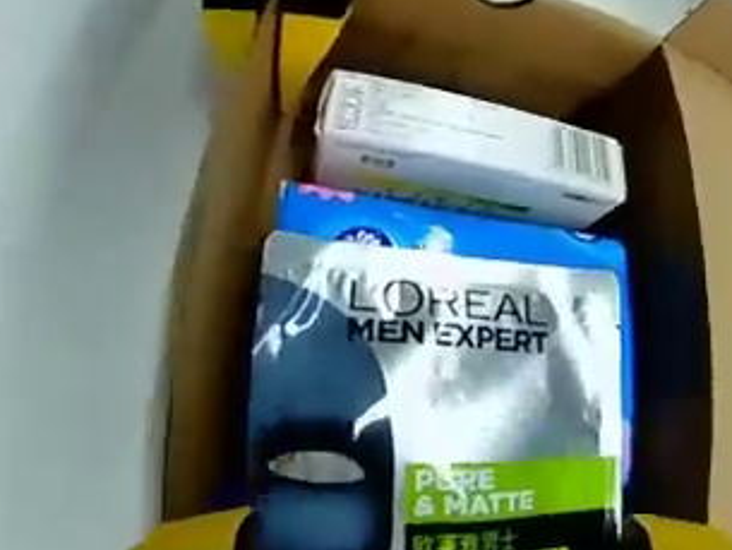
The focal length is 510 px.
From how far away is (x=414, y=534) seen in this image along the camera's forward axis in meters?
0.13

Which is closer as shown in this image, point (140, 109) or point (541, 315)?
point (541, 315)

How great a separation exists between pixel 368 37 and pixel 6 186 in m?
0.19

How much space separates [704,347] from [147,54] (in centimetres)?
28.5

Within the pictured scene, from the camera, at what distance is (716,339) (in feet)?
0.46

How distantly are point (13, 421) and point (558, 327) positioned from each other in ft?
0.73

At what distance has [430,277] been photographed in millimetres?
157

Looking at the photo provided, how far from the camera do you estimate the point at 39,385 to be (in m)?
0.18

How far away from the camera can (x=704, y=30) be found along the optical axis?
0.545ft

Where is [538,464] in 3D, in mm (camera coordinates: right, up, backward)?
(52, -59, -142)

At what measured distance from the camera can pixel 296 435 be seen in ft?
0.44

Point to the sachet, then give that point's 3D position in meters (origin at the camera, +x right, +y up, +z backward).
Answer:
(438,500), at (0.020, -0.065, -0.135)

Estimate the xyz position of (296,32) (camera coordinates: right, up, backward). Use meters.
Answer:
(-0.026, 0.086, -0.165)

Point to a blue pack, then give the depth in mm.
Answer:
(445, 222), 168 mm

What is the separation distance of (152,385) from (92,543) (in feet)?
0.25

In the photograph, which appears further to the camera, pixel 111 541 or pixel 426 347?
pixel 111 541

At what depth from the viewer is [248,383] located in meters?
0.14

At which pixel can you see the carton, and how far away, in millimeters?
[469, 147], 172 millimeters

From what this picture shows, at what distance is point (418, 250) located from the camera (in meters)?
0.16

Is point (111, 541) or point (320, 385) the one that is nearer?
point (320, 385)
